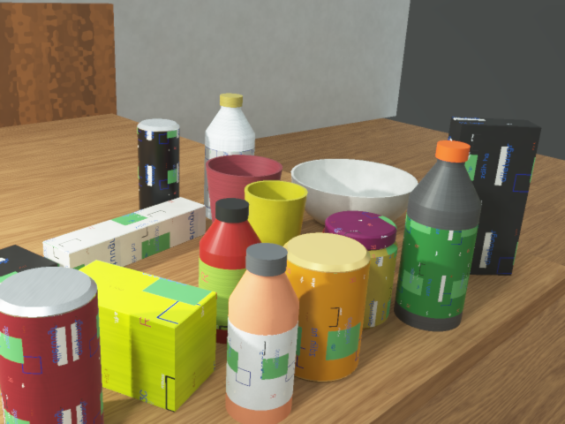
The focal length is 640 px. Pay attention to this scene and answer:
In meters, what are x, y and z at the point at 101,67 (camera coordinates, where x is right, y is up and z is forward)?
(-0.394, 0.314, 1.399)

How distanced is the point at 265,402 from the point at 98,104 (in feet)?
3.563

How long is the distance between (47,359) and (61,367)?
0.011 m

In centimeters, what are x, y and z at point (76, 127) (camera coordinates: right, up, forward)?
(-42.0, 17.2, 131.2)

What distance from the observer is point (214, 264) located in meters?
0.567

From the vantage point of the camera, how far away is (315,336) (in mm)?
525

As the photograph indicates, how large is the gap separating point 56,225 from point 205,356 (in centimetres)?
39.1

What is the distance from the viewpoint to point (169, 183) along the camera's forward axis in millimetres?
825

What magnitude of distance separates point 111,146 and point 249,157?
49.1 cm

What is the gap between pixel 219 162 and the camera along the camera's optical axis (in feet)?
2.566

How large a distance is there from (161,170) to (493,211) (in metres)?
0.406

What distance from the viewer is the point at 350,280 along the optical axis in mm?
512

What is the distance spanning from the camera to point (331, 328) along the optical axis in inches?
20.58

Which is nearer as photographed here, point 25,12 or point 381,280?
point 381,280

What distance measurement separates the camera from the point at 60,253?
671mm

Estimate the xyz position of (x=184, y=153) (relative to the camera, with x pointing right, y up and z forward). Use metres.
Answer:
(-0.179, 0.108, 1.182)

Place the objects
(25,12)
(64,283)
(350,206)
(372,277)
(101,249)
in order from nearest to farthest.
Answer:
1. (64,283)
2. (372,277)
3. (101,249)
4. (350,206)
5. (25,12)

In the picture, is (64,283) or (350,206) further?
(350,206)

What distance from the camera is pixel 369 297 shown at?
0.611m

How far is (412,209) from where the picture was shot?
61.6 cm

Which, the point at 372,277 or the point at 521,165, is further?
the point at 521,165

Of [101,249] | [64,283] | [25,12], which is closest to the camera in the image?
[64,283]

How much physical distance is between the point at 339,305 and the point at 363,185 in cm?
45.8
